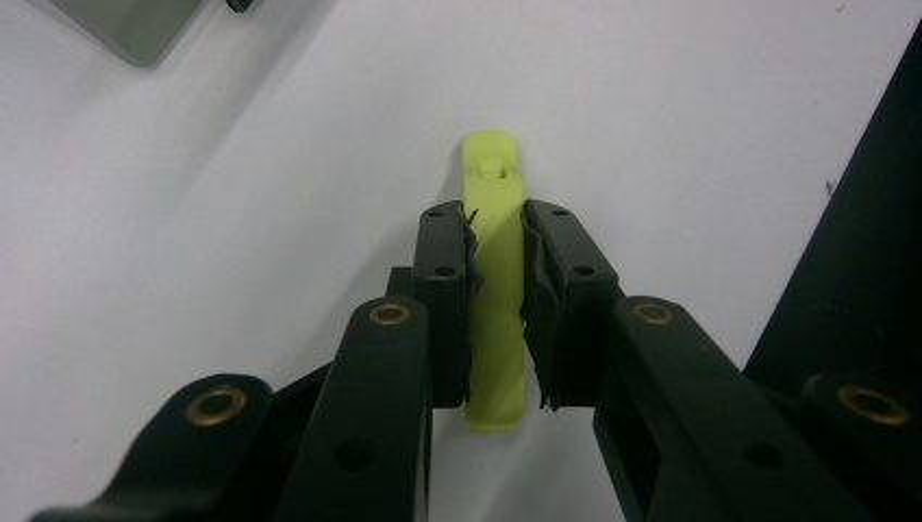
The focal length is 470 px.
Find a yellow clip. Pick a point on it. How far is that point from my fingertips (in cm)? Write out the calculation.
Where the fingertips would meet: at (503, 269), depth ≈ 11.2 cm
Yellow clip: at (494, 190), depth ≈ 9.3 cm
Ahead = object depth - fingertip depth = 9.3 - 11.2 = -1.9 cm
Right of the fingertips ≈ -0.3 cm
Down from the fingertips ≈ -1.6 cm
Distance = sqrt(ahead^2 + right^2 + down^2) = sqrt((-1.9)^2 + (-0.3)^2 + (-1.6)^2) = 2.5 cm
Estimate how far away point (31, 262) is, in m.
0.10
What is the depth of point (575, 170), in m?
0.12
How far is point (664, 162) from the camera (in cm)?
12.0
